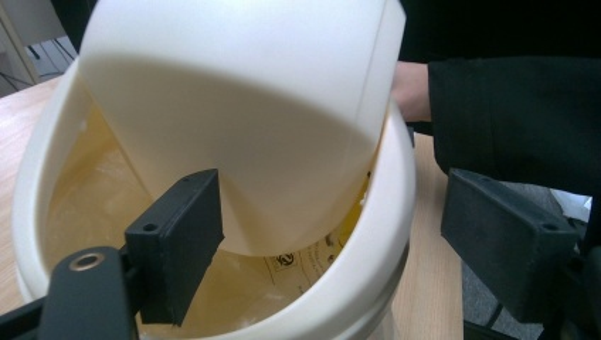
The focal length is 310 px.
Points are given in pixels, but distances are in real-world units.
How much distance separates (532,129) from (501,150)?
0.080 feet

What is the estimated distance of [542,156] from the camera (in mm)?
224

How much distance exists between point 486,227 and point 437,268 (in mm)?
200

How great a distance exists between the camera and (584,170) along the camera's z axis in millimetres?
218

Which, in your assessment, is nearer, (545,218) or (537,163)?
(545,218)

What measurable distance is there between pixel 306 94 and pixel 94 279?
65 mm

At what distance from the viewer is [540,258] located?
6.6 centimetres

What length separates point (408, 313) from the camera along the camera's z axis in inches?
8.92

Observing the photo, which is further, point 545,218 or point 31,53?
point 31,53

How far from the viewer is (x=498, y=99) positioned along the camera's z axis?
0.230 m

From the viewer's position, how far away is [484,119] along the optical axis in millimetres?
234

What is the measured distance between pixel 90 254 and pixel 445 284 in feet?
0.834

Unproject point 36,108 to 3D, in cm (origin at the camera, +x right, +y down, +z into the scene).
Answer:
(-34.9, -8.2, 40.3)

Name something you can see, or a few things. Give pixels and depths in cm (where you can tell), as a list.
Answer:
- dark sleeve (510, 112): 22.7 cm
- lid (241, 106)

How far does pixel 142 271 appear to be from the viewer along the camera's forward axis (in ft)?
0.213

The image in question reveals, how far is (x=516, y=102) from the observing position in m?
0.226

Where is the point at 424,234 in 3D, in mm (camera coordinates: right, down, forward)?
(114, 59, 284)

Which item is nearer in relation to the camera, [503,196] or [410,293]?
[503,196]
